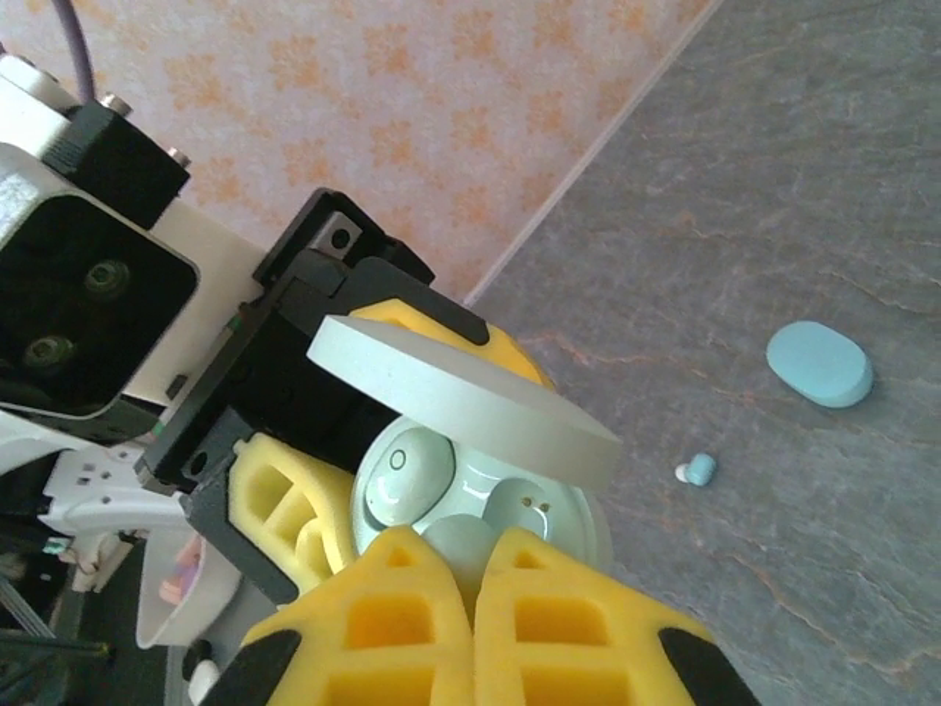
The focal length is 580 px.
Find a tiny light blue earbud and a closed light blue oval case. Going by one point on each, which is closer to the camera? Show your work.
Tiny light blue earbud: at (694, 471), depth ≈ 37.9 cm
Closed light blue oval case: at (819, 364), depth ≈ 34.0 cm
Comparison: 34.0 < 37.9
Closer: closed light blue oval case
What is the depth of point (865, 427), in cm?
33.1
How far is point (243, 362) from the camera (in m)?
0.14
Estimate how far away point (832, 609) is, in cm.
30.5
